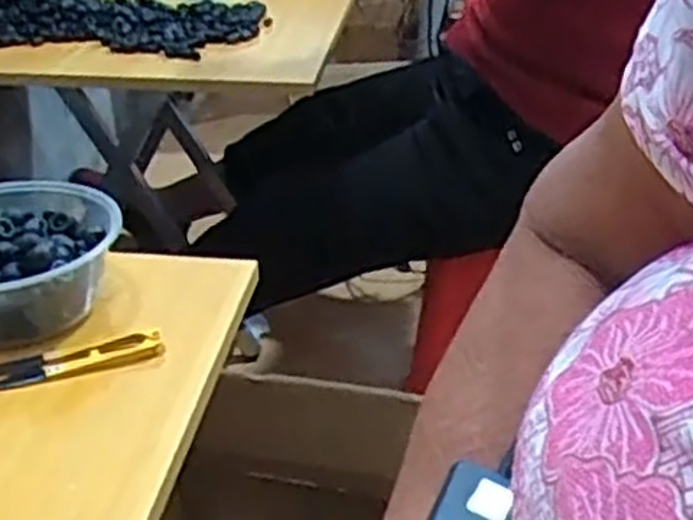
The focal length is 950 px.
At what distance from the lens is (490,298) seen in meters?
0.356

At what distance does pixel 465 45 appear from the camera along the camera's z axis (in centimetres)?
115.7

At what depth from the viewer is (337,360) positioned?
1.491m

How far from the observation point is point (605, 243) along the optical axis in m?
0.335

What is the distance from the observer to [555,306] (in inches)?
13.29

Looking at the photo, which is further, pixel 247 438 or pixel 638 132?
pixel 247 438

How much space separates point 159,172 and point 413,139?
0.870m

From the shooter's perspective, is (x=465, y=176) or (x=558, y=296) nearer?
(x=558, y=296)

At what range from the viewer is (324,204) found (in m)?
1.180

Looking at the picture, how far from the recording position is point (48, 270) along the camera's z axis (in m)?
0.537

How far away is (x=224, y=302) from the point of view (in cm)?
61.3

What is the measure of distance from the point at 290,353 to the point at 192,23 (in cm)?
55.5

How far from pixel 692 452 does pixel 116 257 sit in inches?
19.57

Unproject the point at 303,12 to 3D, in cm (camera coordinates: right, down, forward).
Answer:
(-5.8, -33.6, 127.2)

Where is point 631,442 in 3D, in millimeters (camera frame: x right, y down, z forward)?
(60, 39, 207)

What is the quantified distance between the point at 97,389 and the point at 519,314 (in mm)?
288

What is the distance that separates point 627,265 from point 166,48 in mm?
839

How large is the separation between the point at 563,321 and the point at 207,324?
0.301 meters

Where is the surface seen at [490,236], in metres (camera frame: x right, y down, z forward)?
(0.177, -0.030, 1.181)

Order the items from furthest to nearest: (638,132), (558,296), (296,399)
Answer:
1. (296,399)
2. (558,296)
3. (638,132)

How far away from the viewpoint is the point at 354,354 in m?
1.499

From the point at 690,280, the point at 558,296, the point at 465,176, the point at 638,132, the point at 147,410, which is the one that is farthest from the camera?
the point at 465,176

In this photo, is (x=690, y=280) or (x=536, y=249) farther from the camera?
(x=536, y=249)
